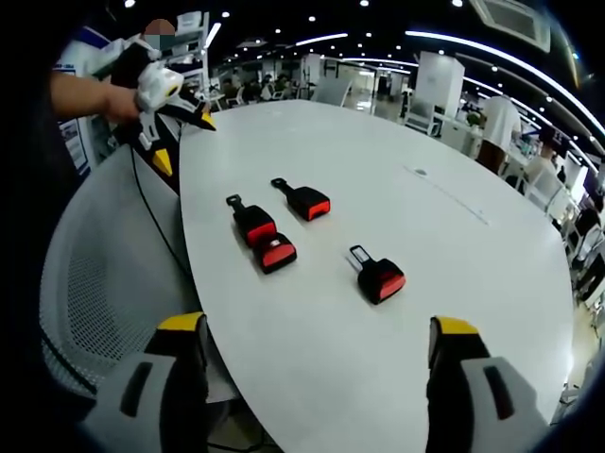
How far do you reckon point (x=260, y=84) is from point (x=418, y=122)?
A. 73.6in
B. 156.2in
B.
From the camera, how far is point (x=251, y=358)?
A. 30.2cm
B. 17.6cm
B.
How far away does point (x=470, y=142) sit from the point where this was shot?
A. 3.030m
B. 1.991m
B.
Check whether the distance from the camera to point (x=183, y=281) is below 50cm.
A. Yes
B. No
A.
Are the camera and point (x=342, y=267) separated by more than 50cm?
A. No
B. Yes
A.
